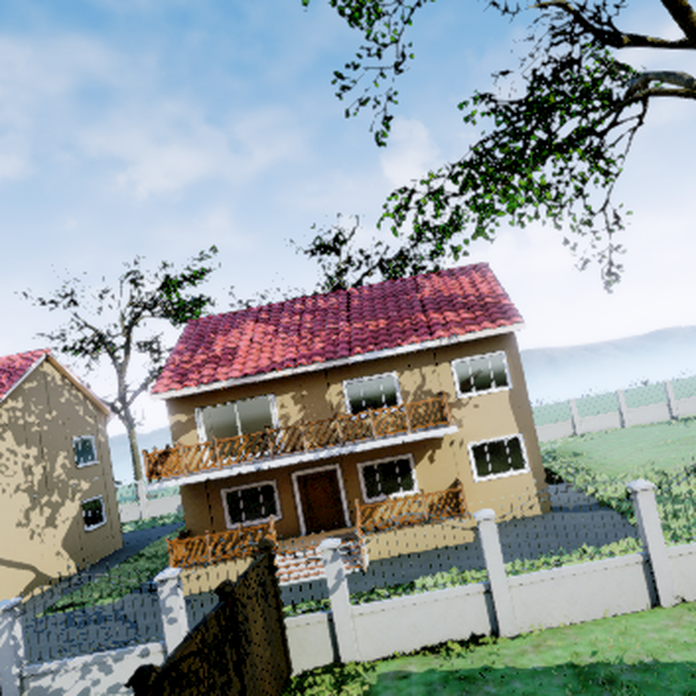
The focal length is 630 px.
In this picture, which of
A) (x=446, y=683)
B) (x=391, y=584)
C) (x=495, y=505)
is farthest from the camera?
(x=495, y=505)

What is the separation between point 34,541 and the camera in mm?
26456

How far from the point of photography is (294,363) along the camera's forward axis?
2278cm

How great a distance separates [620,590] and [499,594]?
7.73ft

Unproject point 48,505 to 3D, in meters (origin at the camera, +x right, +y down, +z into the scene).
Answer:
(-12.67, 6.70, 27.81)

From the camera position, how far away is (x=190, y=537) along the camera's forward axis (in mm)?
23229

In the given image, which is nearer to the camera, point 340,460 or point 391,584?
point 391,584

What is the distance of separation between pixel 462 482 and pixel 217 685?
14769 mm

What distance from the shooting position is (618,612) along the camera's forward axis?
12.1 m

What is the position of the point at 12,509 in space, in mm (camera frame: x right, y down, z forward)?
(-12955, 6276, 25504)

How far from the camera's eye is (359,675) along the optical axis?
11768 mm

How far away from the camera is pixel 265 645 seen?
37.2 feet

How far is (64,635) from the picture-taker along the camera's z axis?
19.3 metres

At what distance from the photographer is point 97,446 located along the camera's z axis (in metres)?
32.9

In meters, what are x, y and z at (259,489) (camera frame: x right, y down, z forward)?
(-3.14, 5.12, 23.10)

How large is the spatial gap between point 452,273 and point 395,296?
3.09m

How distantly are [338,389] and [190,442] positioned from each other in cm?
572

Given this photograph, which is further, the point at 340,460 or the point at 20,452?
the point at 20,452

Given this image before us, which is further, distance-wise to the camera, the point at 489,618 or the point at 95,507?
the point at 95,507

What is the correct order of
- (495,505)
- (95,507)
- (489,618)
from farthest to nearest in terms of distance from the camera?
(95,507) > (495,505) > (489,618)

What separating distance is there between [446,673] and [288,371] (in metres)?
13.1

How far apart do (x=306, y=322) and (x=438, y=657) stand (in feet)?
51.7

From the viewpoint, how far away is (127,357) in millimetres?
56596
